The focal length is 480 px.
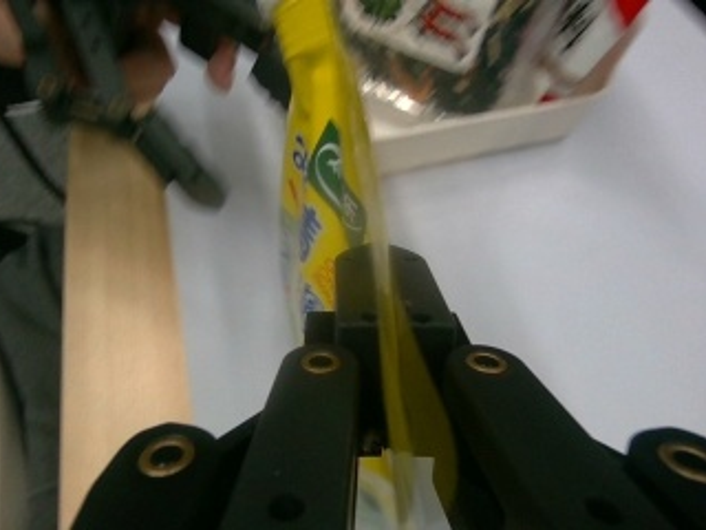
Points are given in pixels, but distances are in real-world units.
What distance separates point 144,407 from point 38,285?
5.30 inches

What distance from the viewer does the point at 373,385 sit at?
0.079m

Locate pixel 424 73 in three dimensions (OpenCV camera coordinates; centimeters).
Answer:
(4.7, -12.6, 31.9)

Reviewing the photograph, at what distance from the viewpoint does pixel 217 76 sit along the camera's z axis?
0.749 ft

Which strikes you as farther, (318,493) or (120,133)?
(120,133)

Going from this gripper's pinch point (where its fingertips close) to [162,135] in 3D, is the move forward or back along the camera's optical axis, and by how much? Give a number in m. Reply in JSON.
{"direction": "forward", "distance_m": 0.053}

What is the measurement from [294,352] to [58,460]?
0.266 metres

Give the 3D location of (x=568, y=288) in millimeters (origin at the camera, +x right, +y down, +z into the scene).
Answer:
(135, 15, 308)

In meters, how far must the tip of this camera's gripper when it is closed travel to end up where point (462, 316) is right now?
0.192

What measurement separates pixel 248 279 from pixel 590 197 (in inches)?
9.60

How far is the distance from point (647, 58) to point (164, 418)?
0.479 meters

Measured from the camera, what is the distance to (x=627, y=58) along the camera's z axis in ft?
1.401

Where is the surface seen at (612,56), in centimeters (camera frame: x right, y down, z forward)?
(17.2, -13.9, 32.6)

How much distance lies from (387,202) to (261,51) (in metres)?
0.153

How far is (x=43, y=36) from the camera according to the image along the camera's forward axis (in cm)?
16.0

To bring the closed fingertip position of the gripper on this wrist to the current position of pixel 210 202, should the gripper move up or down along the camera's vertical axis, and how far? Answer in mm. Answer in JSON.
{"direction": "up", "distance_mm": 29}

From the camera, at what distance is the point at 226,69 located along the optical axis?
0.228m

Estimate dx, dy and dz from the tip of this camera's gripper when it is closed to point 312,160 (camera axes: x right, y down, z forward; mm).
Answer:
(-14, -35, 19)

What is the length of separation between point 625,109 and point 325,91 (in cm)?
36.1

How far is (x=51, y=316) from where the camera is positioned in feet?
1.033

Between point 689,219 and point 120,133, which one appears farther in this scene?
point 689,219

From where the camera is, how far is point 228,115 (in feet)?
1.176

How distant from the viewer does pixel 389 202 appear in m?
0.330

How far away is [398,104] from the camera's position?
0.343 meters

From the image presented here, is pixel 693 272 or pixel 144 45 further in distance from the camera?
pixel 693 272

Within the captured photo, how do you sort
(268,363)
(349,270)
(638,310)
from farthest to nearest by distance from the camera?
(638,310)
(268,363)
(349,270)

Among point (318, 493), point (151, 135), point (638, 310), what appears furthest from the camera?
point (638, 310)
